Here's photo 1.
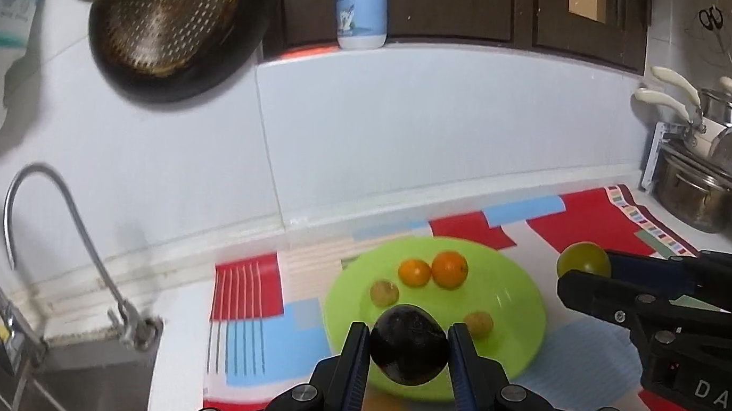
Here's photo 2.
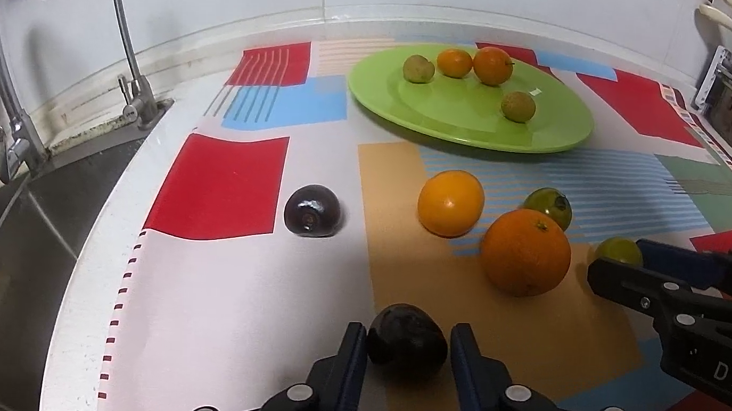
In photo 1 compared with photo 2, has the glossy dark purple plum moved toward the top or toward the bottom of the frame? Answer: Toward the bottom.
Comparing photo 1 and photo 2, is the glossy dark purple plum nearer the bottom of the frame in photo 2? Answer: No.
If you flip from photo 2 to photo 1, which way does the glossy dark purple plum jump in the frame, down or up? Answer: Down.
